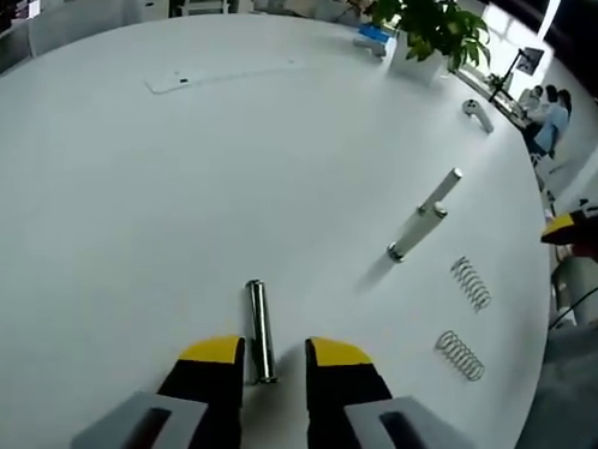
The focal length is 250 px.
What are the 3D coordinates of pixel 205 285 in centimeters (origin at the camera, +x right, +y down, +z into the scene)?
(-5.5, 3.6, 14.1)

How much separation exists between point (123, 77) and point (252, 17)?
0.708 metres

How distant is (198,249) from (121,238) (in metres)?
0.056

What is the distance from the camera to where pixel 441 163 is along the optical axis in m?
0.316

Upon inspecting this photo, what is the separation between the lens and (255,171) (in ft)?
0.678

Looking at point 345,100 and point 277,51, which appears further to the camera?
point 277,51

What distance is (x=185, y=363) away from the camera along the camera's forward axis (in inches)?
3.02

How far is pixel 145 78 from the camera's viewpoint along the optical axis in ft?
0.879

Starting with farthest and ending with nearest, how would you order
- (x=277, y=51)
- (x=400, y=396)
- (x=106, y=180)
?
1. (x=277, y=51)
2. (x=106, y=180)
3. (x=400, y=396)

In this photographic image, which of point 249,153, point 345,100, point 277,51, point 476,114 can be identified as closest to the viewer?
point 249,153

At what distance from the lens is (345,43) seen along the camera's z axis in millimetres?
677

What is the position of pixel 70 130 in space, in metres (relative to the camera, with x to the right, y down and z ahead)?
(-0.251, -0.106, 0.181)

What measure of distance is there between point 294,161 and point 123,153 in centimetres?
16.0

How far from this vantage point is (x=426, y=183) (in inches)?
10.68

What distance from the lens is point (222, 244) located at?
160mm

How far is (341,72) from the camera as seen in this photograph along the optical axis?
1.437 feet

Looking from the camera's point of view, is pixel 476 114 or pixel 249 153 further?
pixel 476 114

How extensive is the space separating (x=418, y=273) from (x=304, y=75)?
0.355 m

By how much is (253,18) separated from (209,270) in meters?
0.953

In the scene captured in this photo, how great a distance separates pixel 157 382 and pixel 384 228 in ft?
0.650

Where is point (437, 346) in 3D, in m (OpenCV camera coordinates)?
(0.105, 0.090, 0.154)

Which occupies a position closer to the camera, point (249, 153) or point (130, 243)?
point (130, 243)

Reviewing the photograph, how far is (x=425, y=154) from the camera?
1.040 ft
